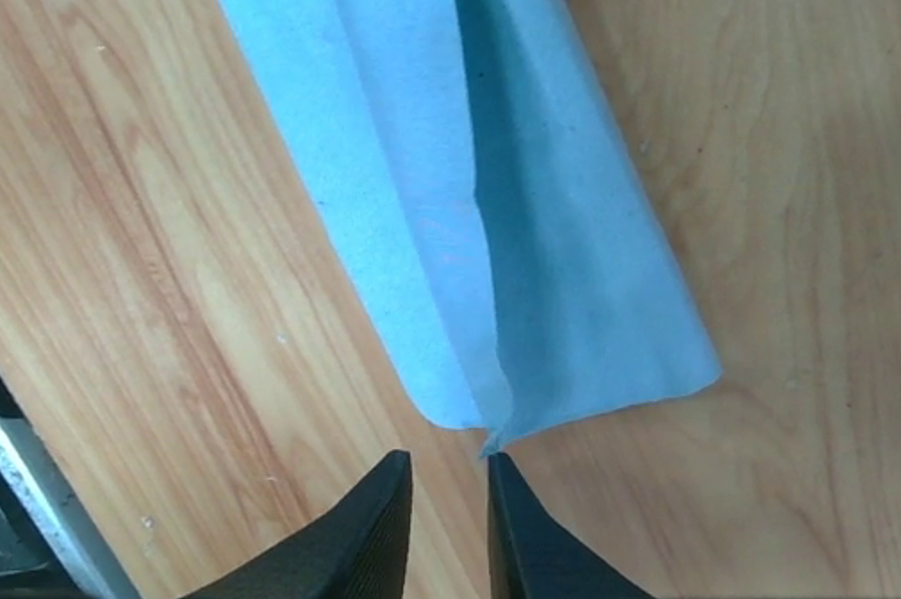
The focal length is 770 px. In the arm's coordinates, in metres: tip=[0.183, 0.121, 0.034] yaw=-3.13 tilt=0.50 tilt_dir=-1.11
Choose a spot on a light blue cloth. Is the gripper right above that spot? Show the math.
Light blue cloth: at (409, 41)
Going straight down, the gripper lands at: (472, 420)
Gap right in the picture ≈ -0.007 m
Gap up in the picture ≈ 0.076 m
Picture right, in the arm's axes = (cos(yaw), sin(yaw)) = (cos(-3.13), sin(-3.13)) = (-1.000, -0.012)
Picture up, in the arm's axes = (-sin(yaw), cos(yaw)) = (0.012, -1.000)
Move = gap right * picture right + gap up * picture up = -0.007 * (-1.000, -0.012) + 0.076 * (0.012, -1.000) = (0.008, -0.076) m
Goal = tip + move = (0.183, 0.121) + (0.008, -0.076) = (0.191, 0.045) m
Distance to move = sqrt(0.008^2 + (-0.076)^2) = 0.076 m
Lined up (within 0.02 m)? 0.076 >= 0.02, so no
